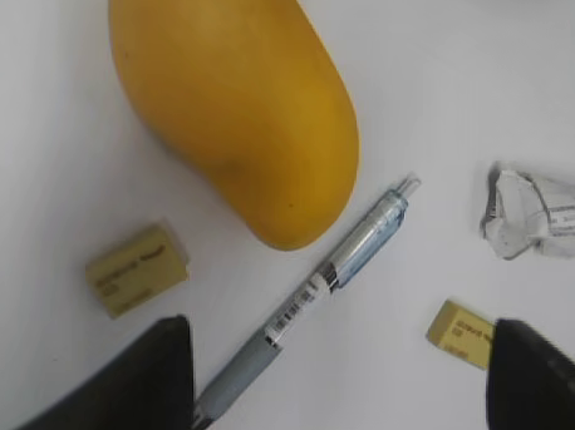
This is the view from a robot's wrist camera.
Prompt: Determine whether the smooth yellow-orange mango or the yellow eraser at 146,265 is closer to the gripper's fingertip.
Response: smooth yellow-orange mango

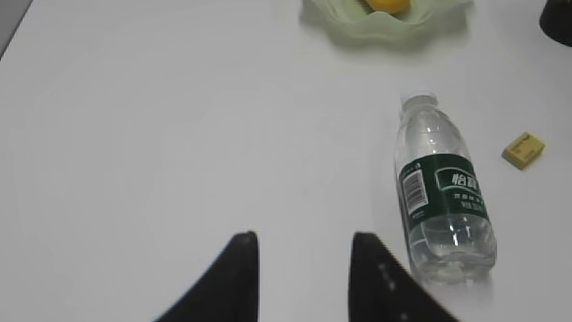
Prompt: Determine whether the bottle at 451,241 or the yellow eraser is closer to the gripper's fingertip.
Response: bottle

